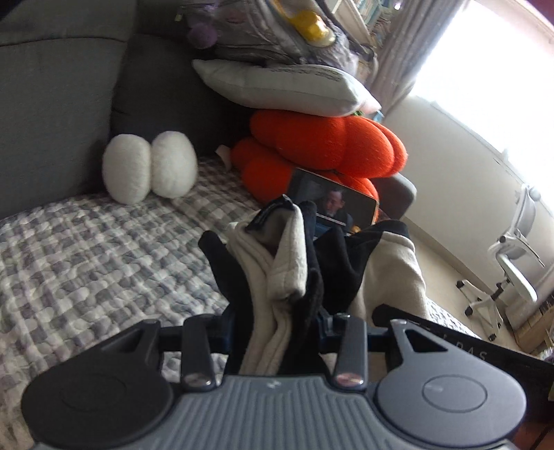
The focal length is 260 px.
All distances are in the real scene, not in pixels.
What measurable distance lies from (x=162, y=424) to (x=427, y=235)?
2429mm

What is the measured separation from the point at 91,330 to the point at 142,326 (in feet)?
0.612

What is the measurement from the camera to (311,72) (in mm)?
382

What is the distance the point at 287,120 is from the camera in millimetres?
458

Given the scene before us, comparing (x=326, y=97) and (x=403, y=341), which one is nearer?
(x=403, y=341)

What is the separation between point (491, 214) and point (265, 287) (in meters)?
2.458

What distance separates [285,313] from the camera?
0.111 m

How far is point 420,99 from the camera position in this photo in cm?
166.0

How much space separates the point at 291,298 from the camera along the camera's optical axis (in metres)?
0.111

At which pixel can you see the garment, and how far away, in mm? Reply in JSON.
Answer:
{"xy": [291, 263], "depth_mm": 114}

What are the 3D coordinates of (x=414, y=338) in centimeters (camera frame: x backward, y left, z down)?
(-8.1, -5.2, 3.5)

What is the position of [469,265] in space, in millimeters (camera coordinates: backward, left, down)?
(-1881, -1811, 199)

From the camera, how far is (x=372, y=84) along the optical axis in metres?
1.691

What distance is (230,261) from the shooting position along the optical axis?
13.3cm

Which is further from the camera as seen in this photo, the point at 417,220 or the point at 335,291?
the point at 417,220

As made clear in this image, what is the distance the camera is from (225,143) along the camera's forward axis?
0.577 metres

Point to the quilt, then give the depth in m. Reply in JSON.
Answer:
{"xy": [104, 263], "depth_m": 0.270}

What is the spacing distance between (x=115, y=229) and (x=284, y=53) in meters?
0.437

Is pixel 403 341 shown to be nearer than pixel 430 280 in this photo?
Yes
